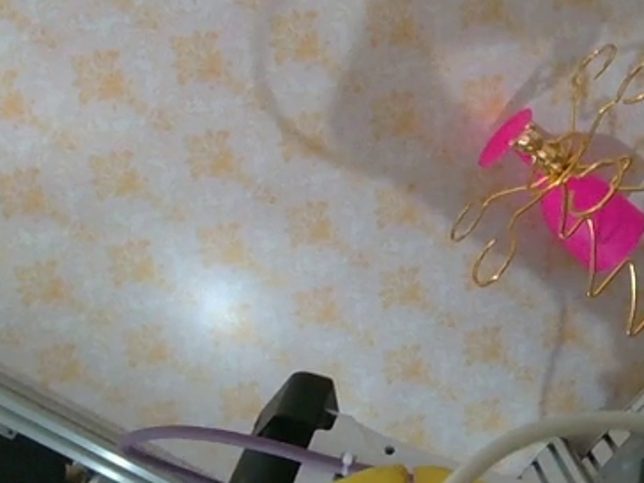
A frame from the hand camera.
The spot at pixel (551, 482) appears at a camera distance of 0.79 metres.
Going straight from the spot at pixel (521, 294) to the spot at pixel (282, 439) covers 0.45 metres.
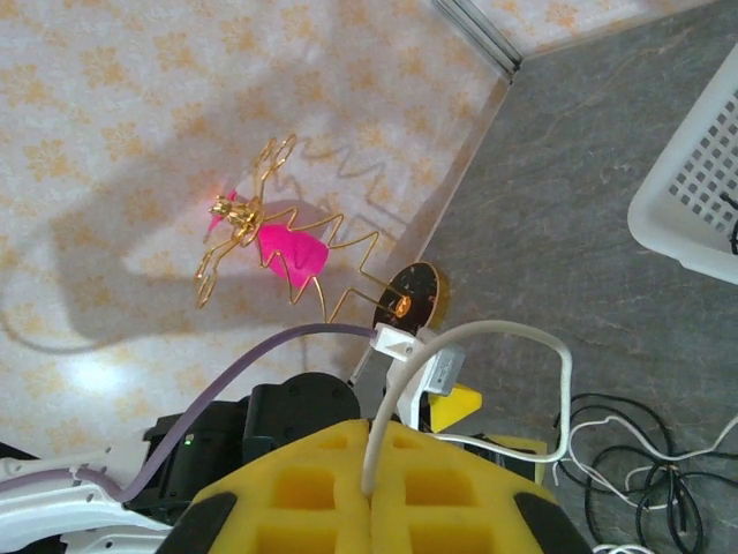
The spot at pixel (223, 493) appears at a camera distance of 0.06 metres.
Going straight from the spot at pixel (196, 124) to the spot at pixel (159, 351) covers 0.35 metres.
